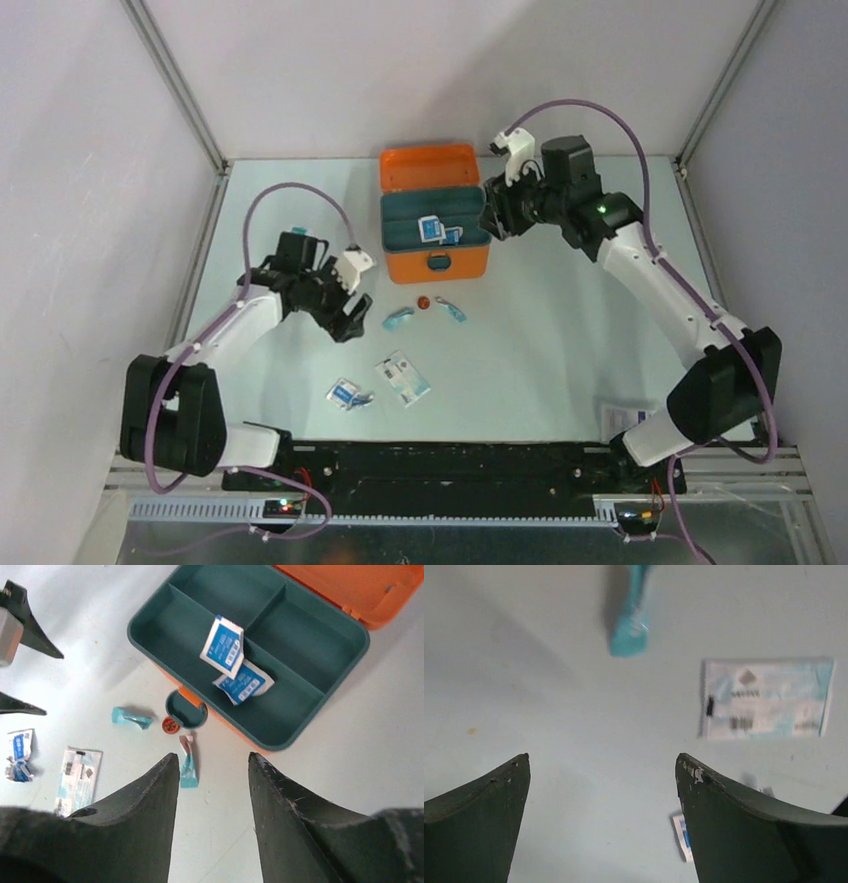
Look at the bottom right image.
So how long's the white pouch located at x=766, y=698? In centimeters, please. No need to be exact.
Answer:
approximately 11cm
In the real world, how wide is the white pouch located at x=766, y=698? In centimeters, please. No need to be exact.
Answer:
approximately 6cm
